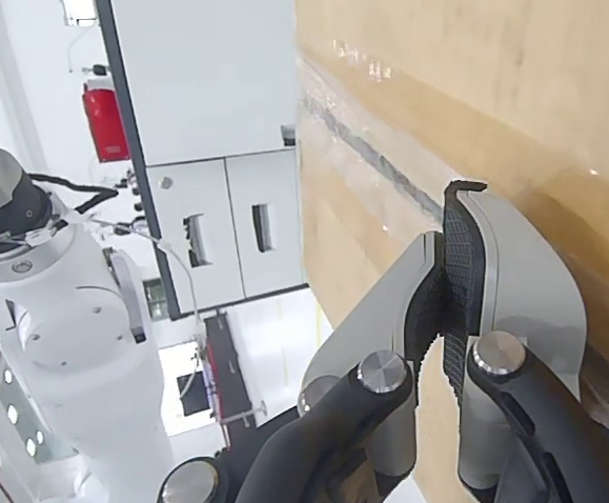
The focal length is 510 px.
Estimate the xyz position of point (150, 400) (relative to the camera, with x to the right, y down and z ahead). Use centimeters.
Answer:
(-13.7, 14.2, 54.5)

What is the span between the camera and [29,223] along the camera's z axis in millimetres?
400

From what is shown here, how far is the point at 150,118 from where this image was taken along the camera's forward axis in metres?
0.878

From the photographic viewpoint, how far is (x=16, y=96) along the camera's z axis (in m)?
5.488

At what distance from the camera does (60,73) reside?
5.458 metres

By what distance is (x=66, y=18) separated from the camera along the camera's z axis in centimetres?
521.3

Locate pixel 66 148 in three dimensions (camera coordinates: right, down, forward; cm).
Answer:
(-234.4, -99.7, 583.5)

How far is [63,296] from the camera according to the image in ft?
1.486

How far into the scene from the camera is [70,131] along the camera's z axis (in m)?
5.742

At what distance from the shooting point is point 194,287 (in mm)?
1051

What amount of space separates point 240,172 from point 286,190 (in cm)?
9.5

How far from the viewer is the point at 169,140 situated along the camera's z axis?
90.6 centimetres

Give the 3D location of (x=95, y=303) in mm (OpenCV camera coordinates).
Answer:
(-162, 44, 471)

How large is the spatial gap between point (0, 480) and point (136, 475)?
5371mm
